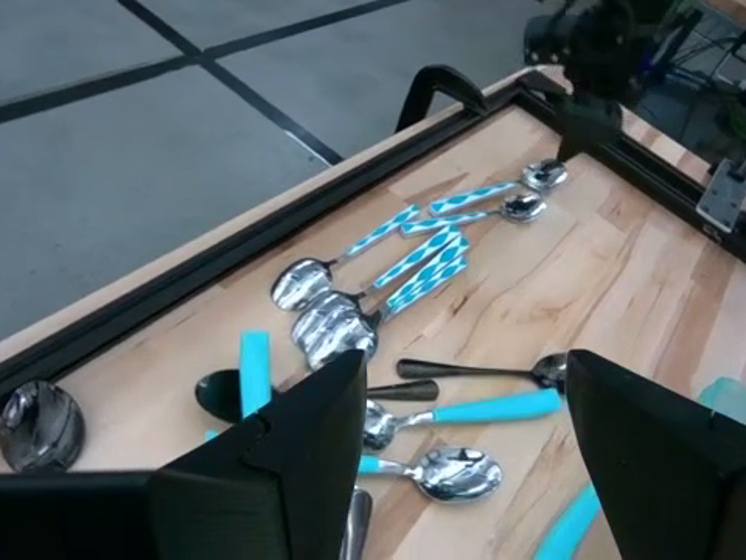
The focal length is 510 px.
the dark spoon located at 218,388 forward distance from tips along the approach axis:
18.0 cm
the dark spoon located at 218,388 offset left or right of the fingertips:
14.0 cm left
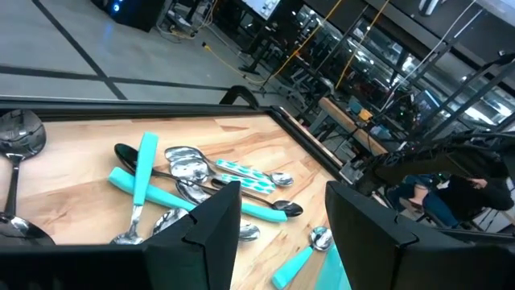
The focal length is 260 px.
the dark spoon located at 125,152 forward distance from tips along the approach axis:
18.7 cm
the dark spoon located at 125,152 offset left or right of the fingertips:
16.8 cm left
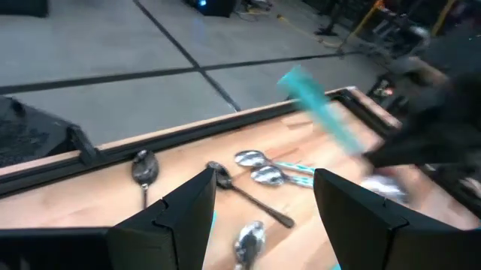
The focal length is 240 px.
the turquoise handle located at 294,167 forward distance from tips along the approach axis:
34.0 cm
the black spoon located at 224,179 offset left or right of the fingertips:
4.1 cm left
